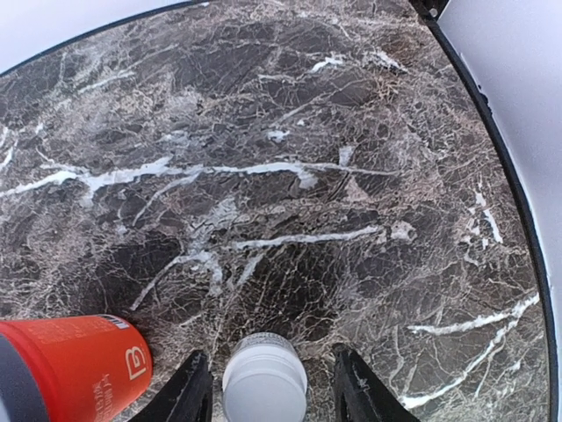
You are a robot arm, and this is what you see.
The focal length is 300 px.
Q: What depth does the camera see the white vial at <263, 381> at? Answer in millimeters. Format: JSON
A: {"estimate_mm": 85}
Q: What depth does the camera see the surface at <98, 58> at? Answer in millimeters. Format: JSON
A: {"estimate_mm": 190}
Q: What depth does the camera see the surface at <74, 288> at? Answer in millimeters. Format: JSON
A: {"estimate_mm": 149}
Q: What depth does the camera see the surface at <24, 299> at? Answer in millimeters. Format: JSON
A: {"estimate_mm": 144}
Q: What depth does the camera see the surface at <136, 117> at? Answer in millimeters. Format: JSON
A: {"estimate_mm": 177}
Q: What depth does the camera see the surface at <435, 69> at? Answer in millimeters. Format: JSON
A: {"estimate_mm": 198}
